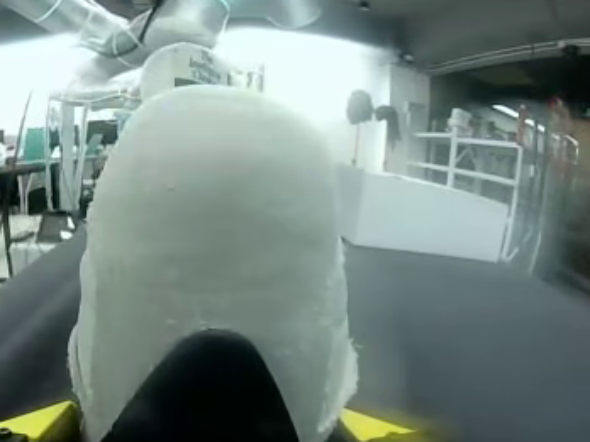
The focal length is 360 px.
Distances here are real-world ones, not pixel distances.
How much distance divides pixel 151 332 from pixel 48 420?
1.84 inches

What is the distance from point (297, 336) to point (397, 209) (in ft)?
1.42

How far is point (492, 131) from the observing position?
3.92m

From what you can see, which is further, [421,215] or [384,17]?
[384,17]

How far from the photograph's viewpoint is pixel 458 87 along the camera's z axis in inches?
188.08

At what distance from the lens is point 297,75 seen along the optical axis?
4.62 metres

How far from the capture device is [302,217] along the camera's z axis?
2.87 inches

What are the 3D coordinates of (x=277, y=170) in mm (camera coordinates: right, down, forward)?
(-3, -10, 70)

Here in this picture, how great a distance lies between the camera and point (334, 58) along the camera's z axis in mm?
4705

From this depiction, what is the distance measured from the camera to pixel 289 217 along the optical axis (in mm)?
71

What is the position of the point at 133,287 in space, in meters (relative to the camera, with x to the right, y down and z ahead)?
(-0.033, 0.013, 0.066)

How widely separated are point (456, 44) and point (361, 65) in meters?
1.45

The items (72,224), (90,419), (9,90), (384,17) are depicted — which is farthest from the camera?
(384,17)

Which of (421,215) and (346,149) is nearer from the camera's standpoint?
(421,215)

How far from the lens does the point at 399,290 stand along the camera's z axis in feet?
1.07

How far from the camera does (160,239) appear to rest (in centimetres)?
6.5

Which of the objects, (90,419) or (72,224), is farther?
(72,224)

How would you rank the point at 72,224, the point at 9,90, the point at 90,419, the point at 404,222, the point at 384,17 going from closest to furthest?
the point at 90,419, the point at 404,222, the point at 72,224, the point at 9,90, the point at 384,17

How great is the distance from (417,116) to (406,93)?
14.29 inches

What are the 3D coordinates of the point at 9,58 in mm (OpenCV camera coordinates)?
(-3583, -2482, 3367)

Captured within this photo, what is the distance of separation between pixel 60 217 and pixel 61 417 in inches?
83.33

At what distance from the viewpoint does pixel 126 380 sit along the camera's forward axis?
0.217 ft

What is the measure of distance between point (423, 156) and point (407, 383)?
5.32 metres
